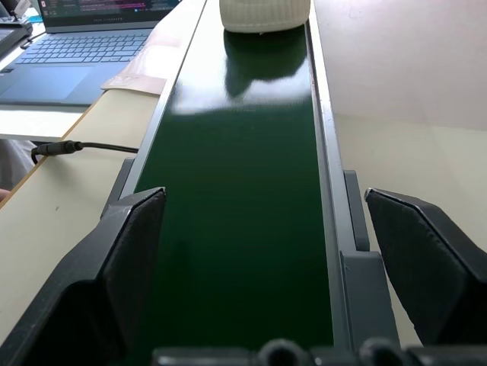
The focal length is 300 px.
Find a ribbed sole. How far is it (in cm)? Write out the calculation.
Pixel: (242, 15)
Opposite edges: (221, 16), (308, 16)
Apparent size = 308 − 221 = 87 px
Physical size ≈ 6.1 cm
Distance from the camera = focal length × physical size / apparent size = 300 × 6.1 / 87 = 21.0 cm
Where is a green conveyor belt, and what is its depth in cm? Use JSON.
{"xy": [253, 253], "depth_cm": 11.0}
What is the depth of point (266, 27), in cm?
20.6
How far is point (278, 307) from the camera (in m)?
0.100
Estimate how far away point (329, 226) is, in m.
0.115
